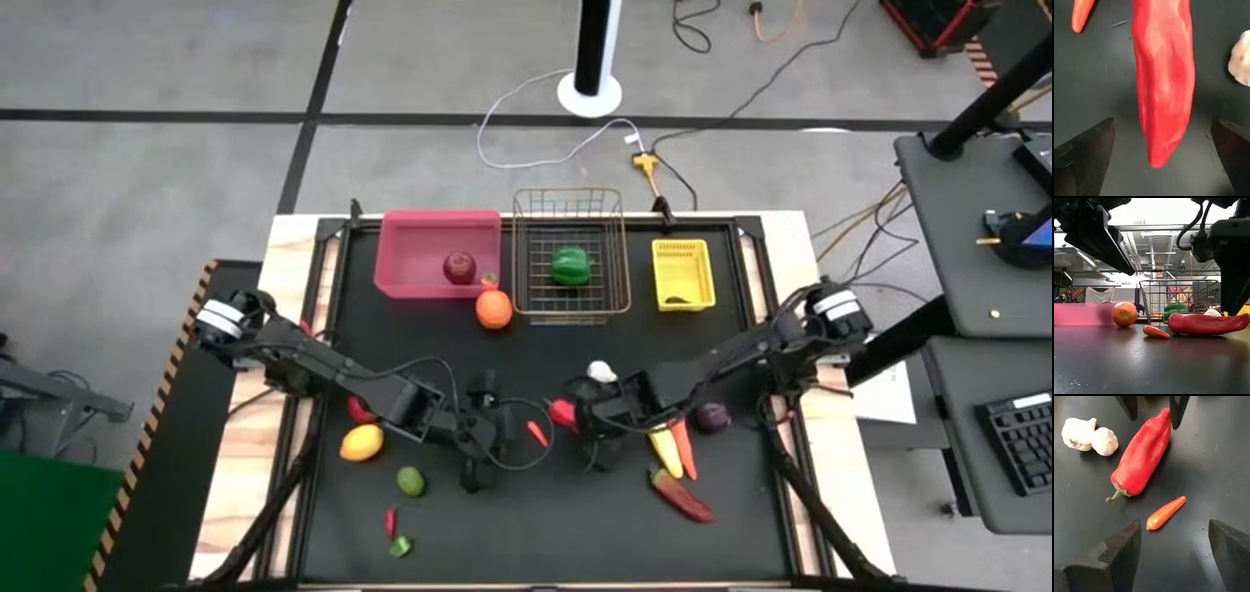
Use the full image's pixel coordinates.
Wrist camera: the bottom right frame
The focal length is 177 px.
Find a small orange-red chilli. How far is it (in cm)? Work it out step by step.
Pixel: (1166, 513)
Edges: (1146, 528), (1184, 496)
Span in pixels = sqrt((1184 - 1146)^2 + (528 - 496)^2) = 50 px
Physical span: about 5.7 cm
Depth = focal length * physical span / span in pixels = 177 * 5.7 / 50 = 20.2 cm
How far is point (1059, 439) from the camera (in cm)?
27.9
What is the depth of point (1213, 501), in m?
0.206
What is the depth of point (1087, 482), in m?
0.240
